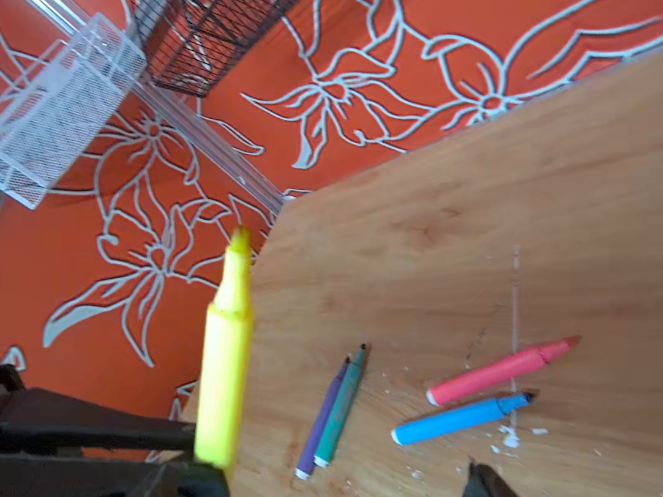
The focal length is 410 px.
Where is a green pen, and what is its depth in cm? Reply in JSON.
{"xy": [348, 390], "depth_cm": 43.3}
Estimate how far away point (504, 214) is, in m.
0.42
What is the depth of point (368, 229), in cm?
59.4
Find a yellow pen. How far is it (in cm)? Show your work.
Position in the image: (230, 311)
Edge pixels: (203, 349), (249, 355)
Apparent size = √((249 − 203)² + (355 − 349)²) = 46 px
Actual size ≈ 1.5 cm
Distance from the camera = focal length × actual size ÷ apparent size = 410 × 1.5 ÷ 46 = 13.4 cm
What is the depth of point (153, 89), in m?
0.77
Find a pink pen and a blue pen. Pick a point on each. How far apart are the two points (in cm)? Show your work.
Pink pen: at (544, 354), depth ≈ 30.6 cm
Blue pen: at (491, 410), depth ≈ 31.1 cm
Difference in the image plane ≈ 5.6 cm
Depth difference = 31.1 − 30.6 = 0.5 cm
Straight-line distance = √(difference in the image plane² + depth difference²) = √(5.6² + 0.5²) = 5.6 cm
